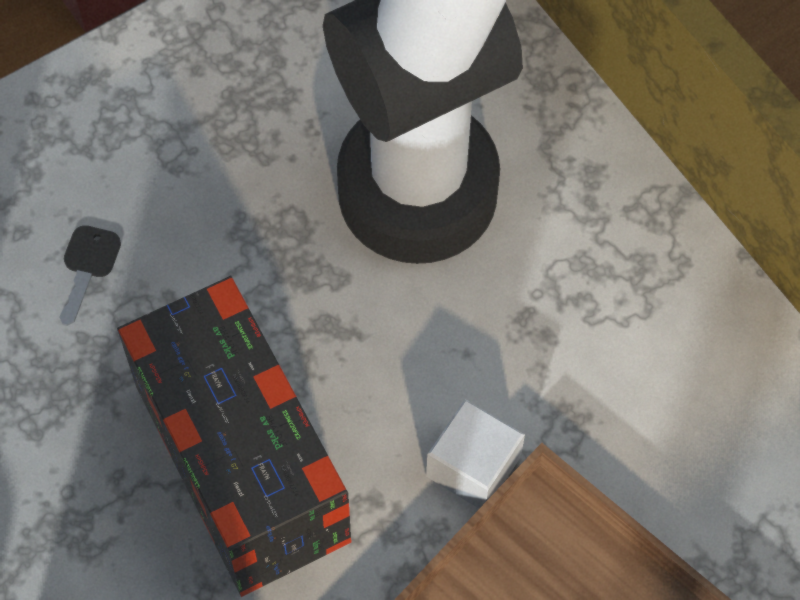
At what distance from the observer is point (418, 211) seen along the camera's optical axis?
95.3 centimetres

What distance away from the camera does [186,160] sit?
1.00m

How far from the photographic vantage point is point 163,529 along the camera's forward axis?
0.92 metres

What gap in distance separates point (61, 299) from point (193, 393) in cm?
14.0

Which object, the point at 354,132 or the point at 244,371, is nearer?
the point at 244,371

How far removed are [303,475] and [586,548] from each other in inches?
6.16

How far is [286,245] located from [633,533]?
0.796 feet

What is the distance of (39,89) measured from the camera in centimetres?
102.4

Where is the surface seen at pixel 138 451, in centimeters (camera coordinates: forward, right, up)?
(93.3, -13.3, -7.7)

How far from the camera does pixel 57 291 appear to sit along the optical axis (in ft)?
3.19

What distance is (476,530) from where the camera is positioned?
907mm

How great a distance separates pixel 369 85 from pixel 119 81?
0.24 metres

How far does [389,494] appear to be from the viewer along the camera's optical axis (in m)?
0.92

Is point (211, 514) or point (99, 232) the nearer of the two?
point (211, 514)

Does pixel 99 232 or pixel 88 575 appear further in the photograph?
pixel 99 232

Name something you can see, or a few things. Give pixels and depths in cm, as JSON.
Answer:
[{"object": "key", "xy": [88, 263], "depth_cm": 97.5}]

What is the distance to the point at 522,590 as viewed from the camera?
0.90 meters

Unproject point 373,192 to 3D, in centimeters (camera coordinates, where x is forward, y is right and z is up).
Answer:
(95.8, -1.4, 5.6)
